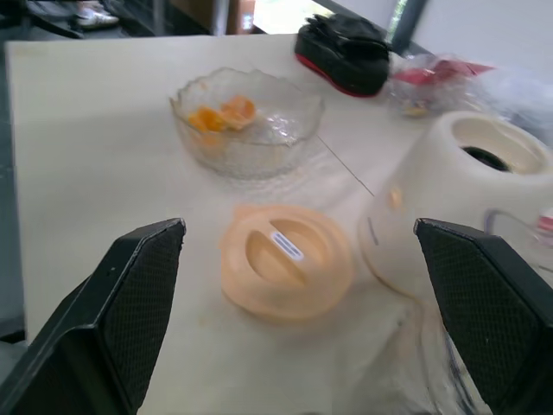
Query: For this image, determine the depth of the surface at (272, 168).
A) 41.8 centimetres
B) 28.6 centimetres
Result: A
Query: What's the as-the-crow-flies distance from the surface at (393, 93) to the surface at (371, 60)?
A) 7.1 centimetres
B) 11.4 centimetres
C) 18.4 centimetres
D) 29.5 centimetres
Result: A
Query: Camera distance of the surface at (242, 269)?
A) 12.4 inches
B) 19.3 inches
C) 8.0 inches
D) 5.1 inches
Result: A
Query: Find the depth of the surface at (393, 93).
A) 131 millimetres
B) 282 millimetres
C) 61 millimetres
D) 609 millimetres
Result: D
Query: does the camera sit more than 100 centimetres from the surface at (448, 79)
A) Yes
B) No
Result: B
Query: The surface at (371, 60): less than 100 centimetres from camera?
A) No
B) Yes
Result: B
